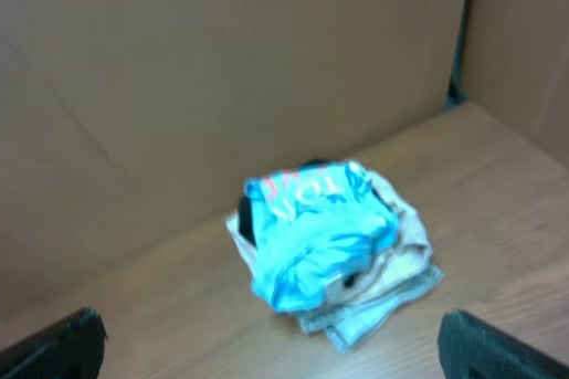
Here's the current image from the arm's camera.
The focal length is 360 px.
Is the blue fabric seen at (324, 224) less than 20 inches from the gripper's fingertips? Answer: yep
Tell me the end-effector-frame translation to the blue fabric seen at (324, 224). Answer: right 2.8 inches / down 6.6 inches / forward 14.3 inches
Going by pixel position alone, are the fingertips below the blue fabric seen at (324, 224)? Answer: yep
